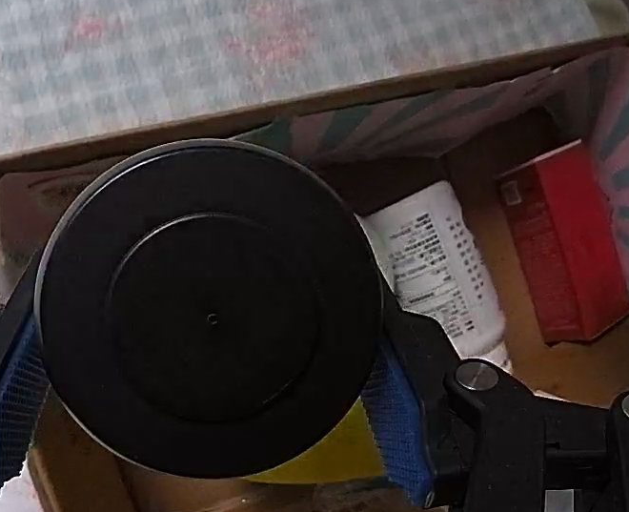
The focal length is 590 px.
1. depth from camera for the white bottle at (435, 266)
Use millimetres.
The white bottle at (435, 266) sits about 270 millimetres away.
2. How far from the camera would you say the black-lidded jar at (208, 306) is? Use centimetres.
The camera is 7.8 centimetres from the black-lidded jar at (208, 306).
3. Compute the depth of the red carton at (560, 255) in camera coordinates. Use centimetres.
The depth is 29.9 centimetres.
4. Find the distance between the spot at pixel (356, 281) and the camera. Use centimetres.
The camera is 8.7 centimetres from the spot at pixel (356, 281).
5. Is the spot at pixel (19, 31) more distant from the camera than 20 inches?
no
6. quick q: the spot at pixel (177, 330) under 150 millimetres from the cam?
yes
